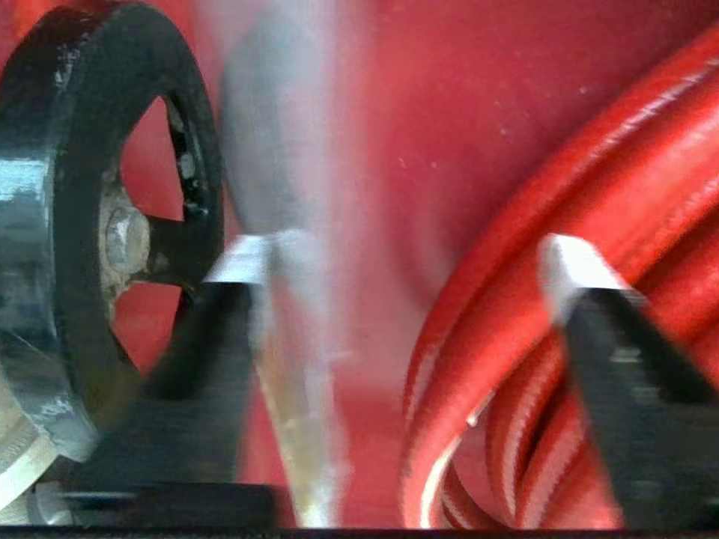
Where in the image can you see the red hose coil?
(674,225)

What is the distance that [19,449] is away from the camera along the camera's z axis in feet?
0.586

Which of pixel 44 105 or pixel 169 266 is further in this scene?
pixel 169 266

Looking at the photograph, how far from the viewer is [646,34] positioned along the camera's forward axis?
17.1 cm

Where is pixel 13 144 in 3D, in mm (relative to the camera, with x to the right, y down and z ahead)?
(-60, -22, 84)

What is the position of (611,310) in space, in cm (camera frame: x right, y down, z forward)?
(5.0, 0.8, 9.4)

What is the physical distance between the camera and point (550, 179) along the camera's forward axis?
0.147m

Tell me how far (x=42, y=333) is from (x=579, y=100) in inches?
7.57

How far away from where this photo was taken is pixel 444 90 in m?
0.190

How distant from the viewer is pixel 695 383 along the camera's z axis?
0.081 m

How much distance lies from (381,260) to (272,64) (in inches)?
4.33

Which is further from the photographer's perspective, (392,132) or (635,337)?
(392,132)

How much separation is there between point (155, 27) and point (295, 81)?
0.213 ft

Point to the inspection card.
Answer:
(296, 337)

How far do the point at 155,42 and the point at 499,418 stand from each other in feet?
0.561

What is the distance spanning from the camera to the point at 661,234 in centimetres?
13.3

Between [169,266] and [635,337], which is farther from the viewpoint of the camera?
[169,266]

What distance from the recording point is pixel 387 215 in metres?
0.230

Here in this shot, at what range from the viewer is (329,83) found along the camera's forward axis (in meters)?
0.184
